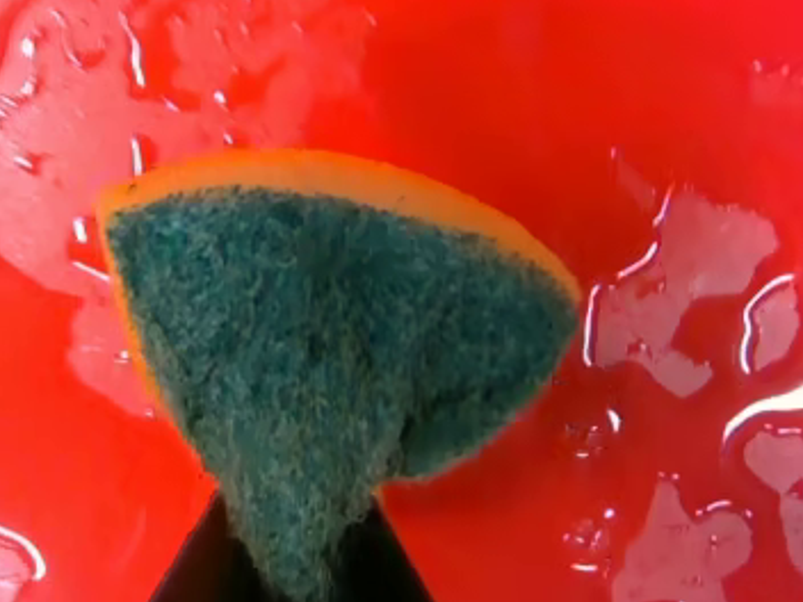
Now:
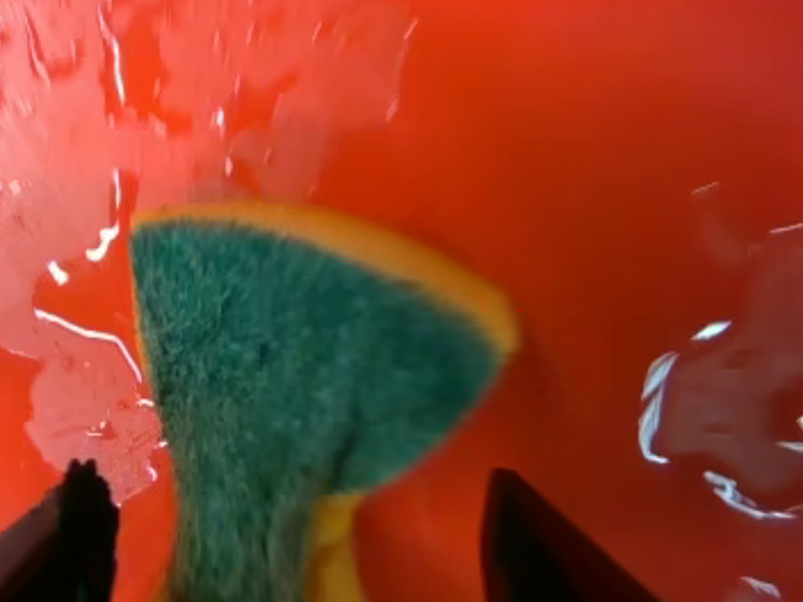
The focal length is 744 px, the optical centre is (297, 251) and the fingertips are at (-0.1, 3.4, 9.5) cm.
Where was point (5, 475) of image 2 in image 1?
[50, 400]
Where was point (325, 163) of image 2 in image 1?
[309, 129]
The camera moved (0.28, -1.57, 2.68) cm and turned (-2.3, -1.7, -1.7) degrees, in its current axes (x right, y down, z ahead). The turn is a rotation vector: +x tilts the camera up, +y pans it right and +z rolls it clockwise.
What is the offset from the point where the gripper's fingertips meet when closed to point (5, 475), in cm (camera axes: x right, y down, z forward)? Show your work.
In image 1: (50, 400)
Lens distortion: small
Corrected for the turn = (50, 400) rotated by (2.3, 1.7, 1.7) degrees = (72, 361)
Parallax in y = 361 - 475 = -114 px
Pixels from centre = 361 - 251 = 110 px
Depth = (focal length * move down - pixels from centre * move ahead) / parallax = (744 * (-1.57) - 110 * 2.68) / (-114) = (-1168.08 - 294.8) / (-114) = -1462.88 / (-114) = 12.8 cm
Right of the camera = (x - centre x) * depth / focal length = (5 - 297) * 12.8 / 744 = -5.0 cm
Down from the camera = (y - centre y) * depth / focal length = (475 - 251) * 12.8 / 744 = 3.9 cm
From the fingertips = (right, down, depth) - fingertips = (-5.0, 3.9, 12.8) - (-0.1, 3.4, 9.5) = (-4.9, 0.5, 3.3) cm
Between the fingers? no
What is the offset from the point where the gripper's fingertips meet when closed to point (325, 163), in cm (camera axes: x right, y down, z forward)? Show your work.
In image 1: (309, 129)
Lens distortion: small
Corrected for the turn = (309, 129) rotated by (2.3, 1.7, 1.7) degrees = (335, 99)
Parallax in y = 99 - 163 = -64 px
Pixels from centre = 99 - 251 = -152 px
Depth = (focal length * move down - pixels from centre * move ahead) / parallax = (744 * (-1.57) - (-152) * 2.68) / (-64) = (-1168.08 - (-407.36)) / (-64) = -760.72 / (-64) = 11.9 cm
Right of the camera = (x - centre x) * depth / focal length = (325 - 297) * 11.9 / 744 = 0.4 cm
Down from the camera = (y - centre y) * depth / focal length = (163 - 251) * 11.9 / 744 = -1.4 cm
From the fingertips = (right, down, depth) - fingertips = (0.4, -1.4, 11.9) - (-0.1, 3.4, 9.5) = (0.5, -4.8, 2.4) cm
Between the fingers? no
